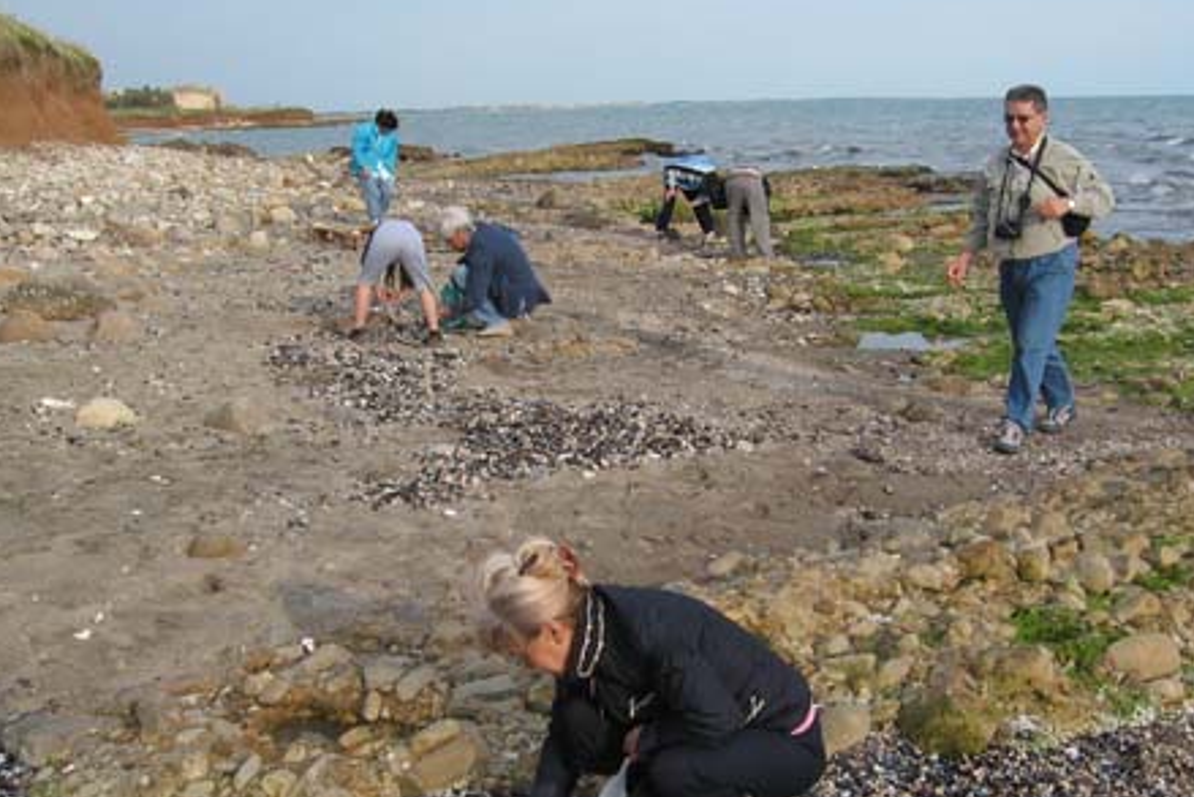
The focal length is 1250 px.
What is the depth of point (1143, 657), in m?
5.914
